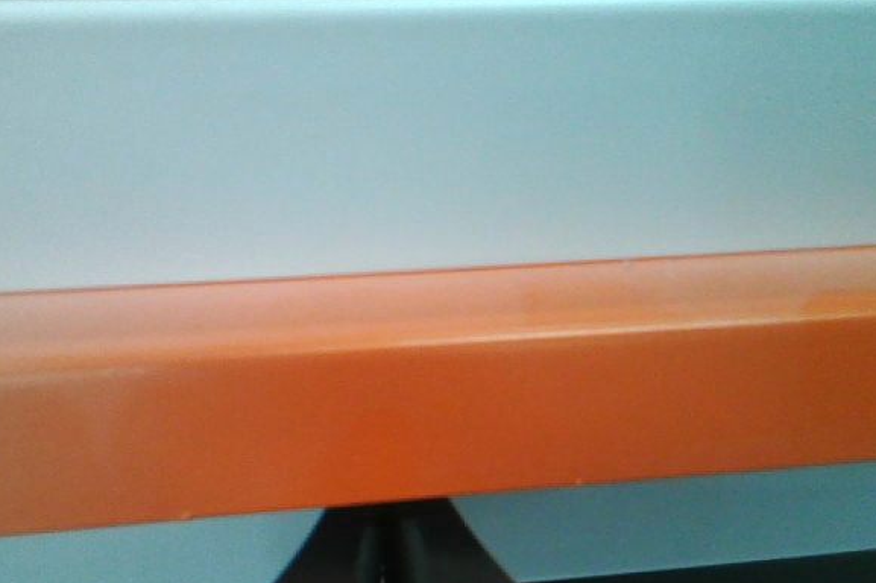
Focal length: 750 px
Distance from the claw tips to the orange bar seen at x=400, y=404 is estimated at 4 cm.
